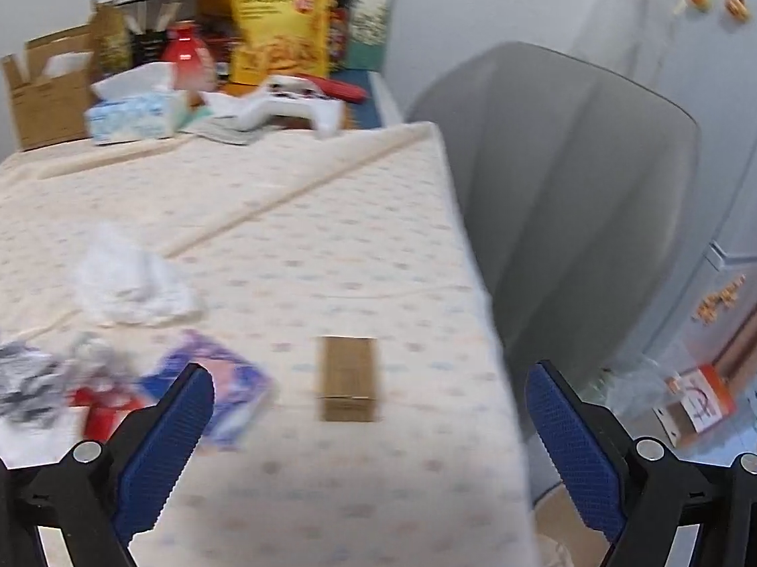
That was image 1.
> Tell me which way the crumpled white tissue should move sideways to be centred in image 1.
right
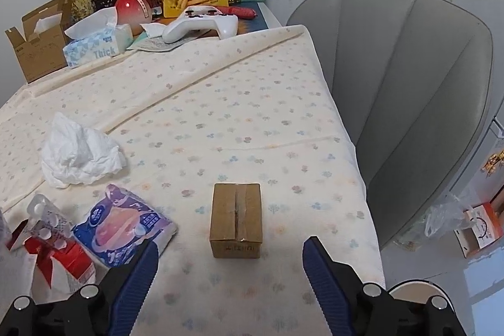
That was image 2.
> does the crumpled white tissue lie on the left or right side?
left
